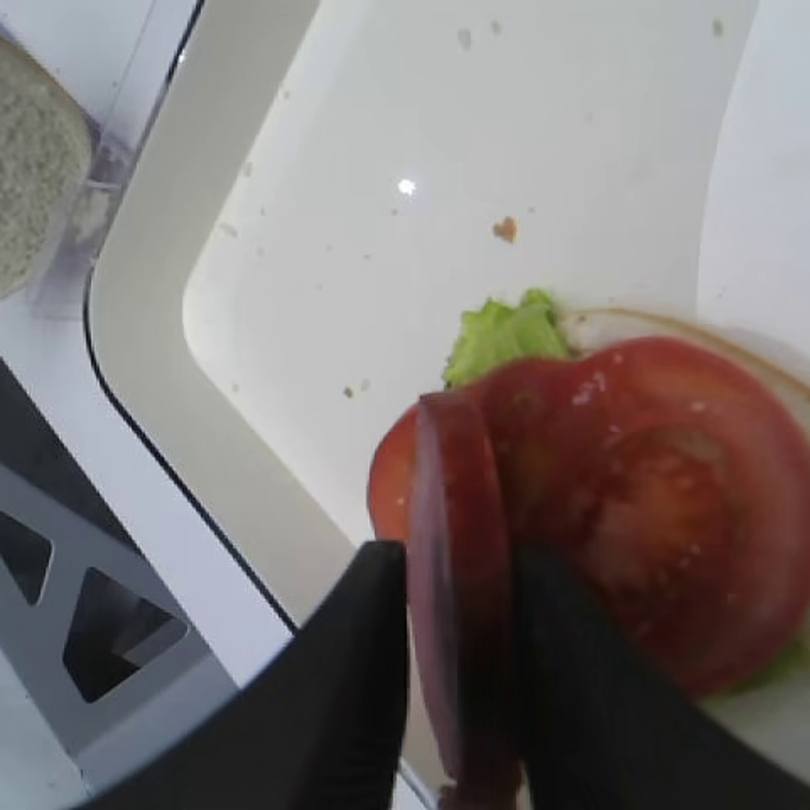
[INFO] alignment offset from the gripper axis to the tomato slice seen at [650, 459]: right: 3.2cm, then up: 1.0cm
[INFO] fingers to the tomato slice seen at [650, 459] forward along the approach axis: 2.6cm
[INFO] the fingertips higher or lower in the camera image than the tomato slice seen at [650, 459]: lower
